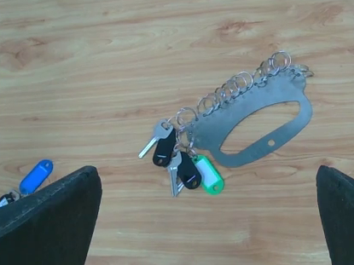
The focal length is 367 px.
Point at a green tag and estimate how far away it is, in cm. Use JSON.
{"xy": [210, 176], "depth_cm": 39.6}
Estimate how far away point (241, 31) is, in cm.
46.8
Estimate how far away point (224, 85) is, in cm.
44.1
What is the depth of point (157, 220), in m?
0.395
